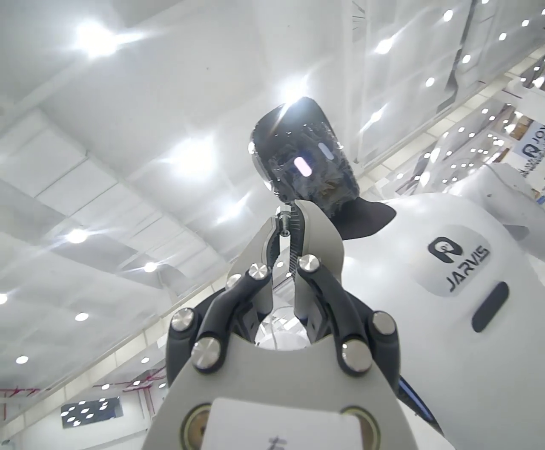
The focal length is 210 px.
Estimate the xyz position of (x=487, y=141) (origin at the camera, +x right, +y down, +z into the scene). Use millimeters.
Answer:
(5314, -1827, 5059)

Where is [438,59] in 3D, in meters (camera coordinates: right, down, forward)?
(3.139, -3.061, 3.901)

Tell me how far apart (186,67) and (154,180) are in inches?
73.84

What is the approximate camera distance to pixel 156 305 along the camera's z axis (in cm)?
498.9

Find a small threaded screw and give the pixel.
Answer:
(283, 221)

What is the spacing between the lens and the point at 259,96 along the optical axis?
10.679 feet

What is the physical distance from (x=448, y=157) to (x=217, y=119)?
238.20 inches

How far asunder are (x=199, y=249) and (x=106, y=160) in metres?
2.53

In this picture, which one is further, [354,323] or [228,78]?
[228,78]

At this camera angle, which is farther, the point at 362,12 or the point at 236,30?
the point at 362,12

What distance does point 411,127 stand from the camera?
16.330 feet

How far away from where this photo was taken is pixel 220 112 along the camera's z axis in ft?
10.46

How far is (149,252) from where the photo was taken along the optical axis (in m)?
4.27

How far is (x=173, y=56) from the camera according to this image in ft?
8.38

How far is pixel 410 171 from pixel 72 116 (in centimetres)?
683.3

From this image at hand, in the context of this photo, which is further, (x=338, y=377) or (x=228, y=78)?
(x=228, y=78)

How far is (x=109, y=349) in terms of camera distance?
5065 millimetres

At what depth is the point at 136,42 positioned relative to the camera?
232.6 centimetres
